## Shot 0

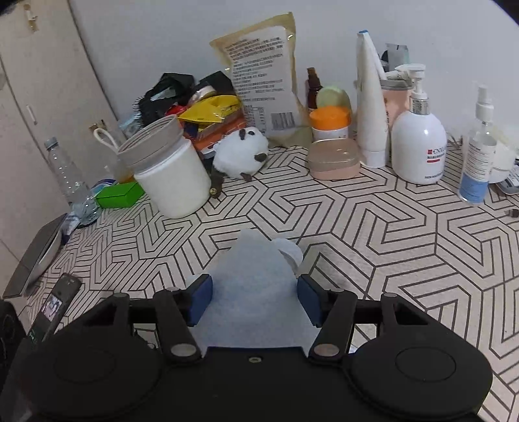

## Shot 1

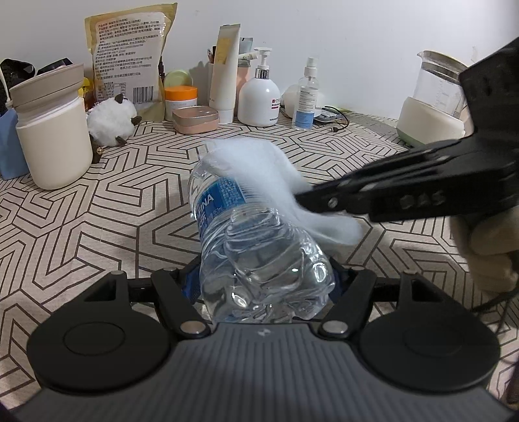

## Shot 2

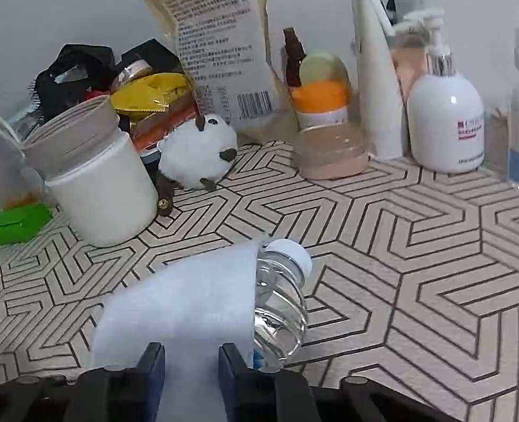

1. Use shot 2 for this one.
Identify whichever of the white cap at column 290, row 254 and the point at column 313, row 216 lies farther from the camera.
The point at column 313, row 216.
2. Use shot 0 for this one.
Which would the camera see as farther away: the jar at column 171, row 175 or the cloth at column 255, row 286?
The jar.
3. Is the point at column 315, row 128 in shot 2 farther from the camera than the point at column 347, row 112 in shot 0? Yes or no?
Yes.
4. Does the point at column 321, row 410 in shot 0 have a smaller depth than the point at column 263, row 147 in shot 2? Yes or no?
Yes.
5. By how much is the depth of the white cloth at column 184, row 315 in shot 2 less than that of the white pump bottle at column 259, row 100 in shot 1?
23.9 cm.
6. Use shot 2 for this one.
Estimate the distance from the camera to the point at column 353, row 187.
Roughly 35.1 cm.
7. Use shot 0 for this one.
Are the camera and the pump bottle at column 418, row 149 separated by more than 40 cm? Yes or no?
No.
